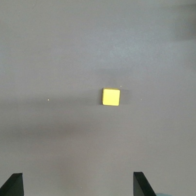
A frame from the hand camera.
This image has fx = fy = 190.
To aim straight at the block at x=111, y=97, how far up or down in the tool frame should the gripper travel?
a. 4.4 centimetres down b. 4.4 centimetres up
b

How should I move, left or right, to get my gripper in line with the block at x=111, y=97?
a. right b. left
a

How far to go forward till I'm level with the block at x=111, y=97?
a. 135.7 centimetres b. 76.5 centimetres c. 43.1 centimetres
c

